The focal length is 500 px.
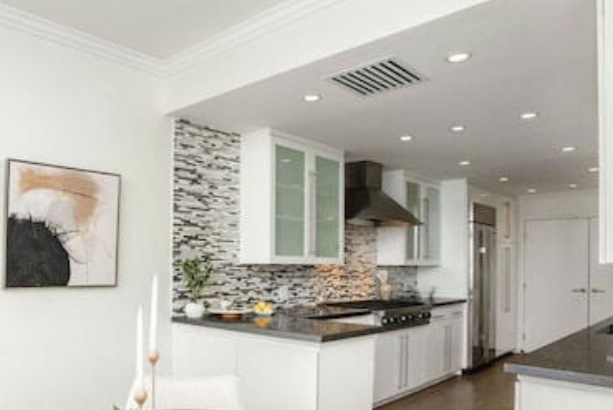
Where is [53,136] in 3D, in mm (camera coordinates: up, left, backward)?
(412, 1515, -2866)

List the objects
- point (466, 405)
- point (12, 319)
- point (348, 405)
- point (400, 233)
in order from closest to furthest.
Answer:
point (12, 319), point (348, 405), point (466, 405), point (400, 233)

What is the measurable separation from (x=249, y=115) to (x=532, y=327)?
6334 mm

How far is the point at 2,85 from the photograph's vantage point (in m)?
2.66

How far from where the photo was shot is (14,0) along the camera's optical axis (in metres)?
2.62

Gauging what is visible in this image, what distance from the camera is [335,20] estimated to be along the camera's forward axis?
2731mm

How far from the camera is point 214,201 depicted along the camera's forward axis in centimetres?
393

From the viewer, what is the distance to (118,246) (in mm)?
3141

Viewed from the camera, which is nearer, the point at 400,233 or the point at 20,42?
the point at 20,42

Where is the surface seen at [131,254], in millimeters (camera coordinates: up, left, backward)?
(-331, 1180, -3232)

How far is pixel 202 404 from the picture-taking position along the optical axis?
2073 millimetres

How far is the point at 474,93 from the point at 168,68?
2009 mm

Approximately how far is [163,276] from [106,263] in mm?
504

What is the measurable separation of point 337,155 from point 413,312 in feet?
5.79

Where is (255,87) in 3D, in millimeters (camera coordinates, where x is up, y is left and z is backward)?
(703, 325, -3130)

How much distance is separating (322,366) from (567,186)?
19.4ft

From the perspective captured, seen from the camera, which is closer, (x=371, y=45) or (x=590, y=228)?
(x=371, y=45)

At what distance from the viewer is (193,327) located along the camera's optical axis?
346cm

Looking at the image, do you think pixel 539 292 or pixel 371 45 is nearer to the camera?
pixel 371 45

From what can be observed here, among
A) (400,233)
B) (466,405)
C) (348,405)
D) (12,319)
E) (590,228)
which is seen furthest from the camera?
(590,228)

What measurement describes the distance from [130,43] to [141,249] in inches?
52.4

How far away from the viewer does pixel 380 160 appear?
5533 millimetres

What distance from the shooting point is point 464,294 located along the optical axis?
6.55m
